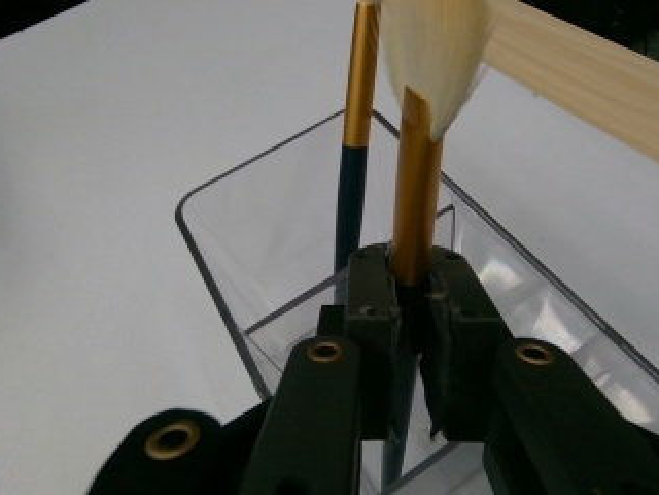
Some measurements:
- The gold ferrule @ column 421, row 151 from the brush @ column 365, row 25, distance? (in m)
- Just about 0.029 meters.
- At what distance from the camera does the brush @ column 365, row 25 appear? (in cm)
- 8.9 centimeters from the camera.
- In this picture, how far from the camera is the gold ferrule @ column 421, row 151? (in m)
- The depth is 0.084 meters.
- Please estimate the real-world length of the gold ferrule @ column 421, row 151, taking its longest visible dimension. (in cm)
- Roughly 3.7 centimeters.
